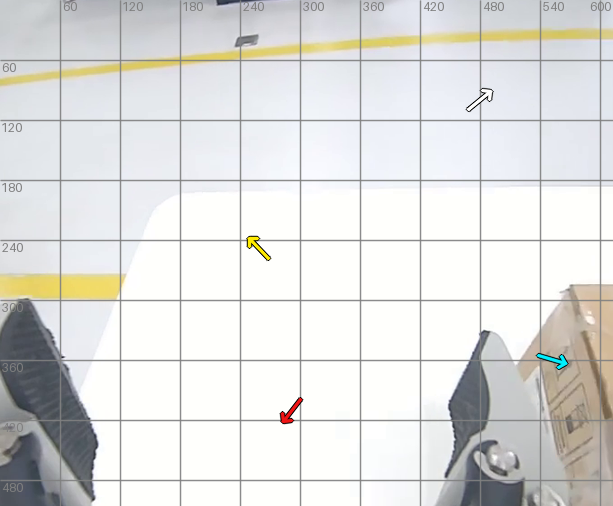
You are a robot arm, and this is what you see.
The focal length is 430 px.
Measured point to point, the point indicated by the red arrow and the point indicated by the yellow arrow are 24.9 centimeters apart.
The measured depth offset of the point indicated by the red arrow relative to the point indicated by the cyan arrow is 12.0 centimeters.
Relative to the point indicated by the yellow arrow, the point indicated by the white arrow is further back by 125.5 centimeters.
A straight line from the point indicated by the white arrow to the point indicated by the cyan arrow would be 177.2 centimeters long.
